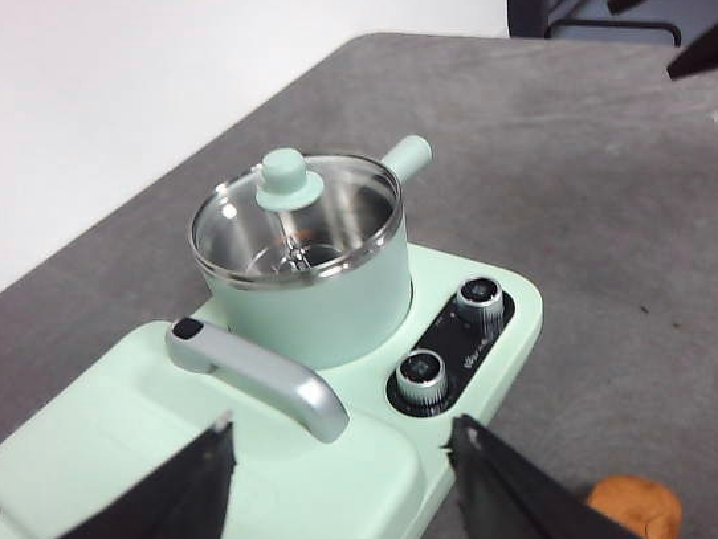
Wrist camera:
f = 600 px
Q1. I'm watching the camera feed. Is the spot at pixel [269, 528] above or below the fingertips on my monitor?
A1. The spot at pixel [269, 528] appears below the fingertips in the photo.

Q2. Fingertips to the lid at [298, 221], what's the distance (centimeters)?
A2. The distance from the fingertips to the lid at [298, 221] is 35.0 centimeters.

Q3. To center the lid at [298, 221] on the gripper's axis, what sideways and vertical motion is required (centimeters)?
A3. To center the lid at [298, 221] on the tool axis, the gripper moves 3.5 centimeters to the left and 4.0 centimeters down.

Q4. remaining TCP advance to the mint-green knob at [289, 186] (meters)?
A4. The mint-green knob at [289, 186] lies ahead of the gripper tips, along the gripper axis, by 0.308 meters.

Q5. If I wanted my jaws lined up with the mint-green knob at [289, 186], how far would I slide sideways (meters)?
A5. The side-to-side move that centers the gripper on the mint-green knob at [289, 186] is 0.038 meters to the left.

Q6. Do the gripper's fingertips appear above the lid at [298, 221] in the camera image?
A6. No.

